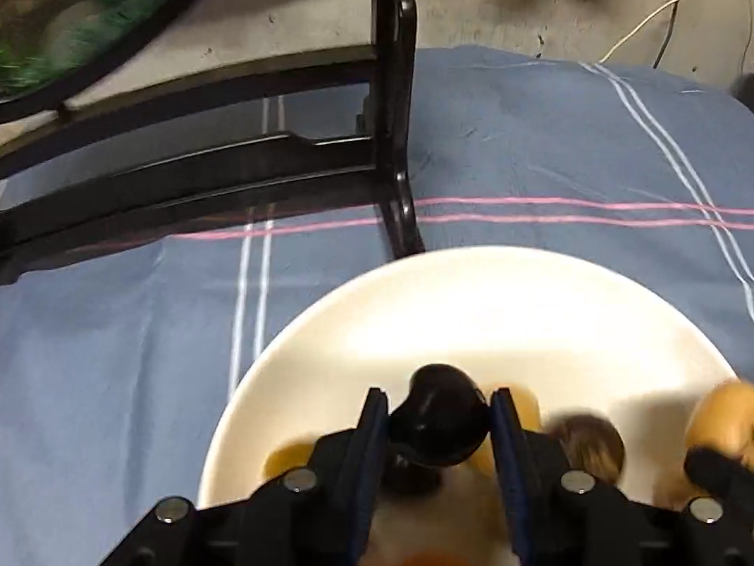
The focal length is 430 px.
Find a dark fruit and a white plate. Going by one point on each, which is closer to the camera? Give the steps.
Dark fruit: pixel (442, 419), depth ≈ 11.5 cm
White plate: pixel (560, 326), depth ≈ 20.8 cm
Comparison: 11.5 < 20.8
Closer: dark fruit
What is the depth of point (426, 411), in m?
0.116
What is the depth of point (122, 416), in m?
0.171
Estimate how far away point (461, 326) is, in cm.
20.5
